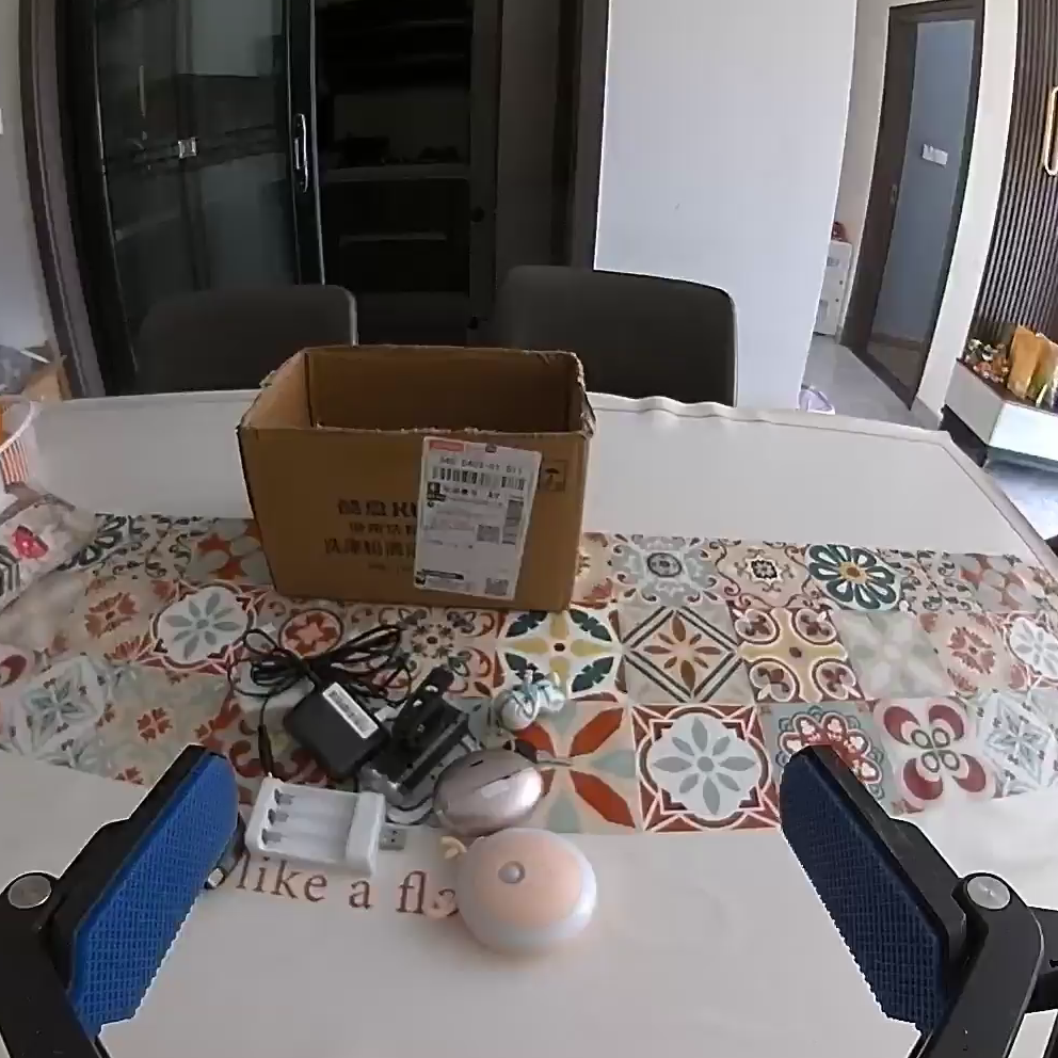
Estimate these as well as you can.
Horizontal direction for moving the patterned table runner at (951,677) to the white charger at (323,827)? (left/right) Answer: left
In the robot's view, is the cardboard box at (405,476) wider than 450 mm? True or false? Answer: false
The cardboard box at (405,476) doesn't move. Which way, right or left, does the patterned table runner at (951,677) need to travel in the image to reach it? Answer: left
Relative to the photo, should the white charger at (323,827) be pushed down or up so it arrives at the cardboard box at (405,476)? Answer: up
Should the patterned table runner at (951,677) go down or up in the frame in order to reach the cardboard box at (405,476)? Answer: up
